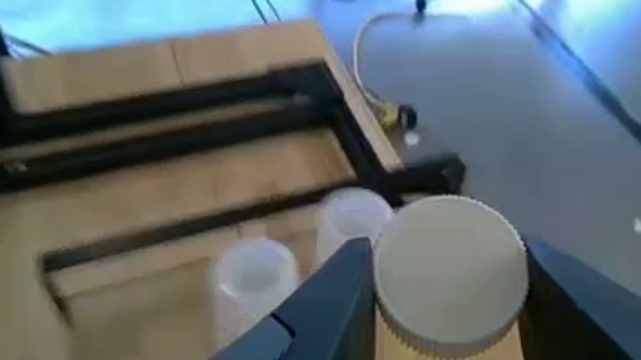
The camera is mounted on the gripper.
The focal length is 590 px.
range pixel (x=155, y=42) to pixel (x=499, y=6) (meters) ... 2.0
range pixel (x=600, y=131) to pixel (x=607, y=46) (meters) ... 0.5
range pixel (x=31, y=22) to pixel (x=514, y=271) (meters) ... 2.3
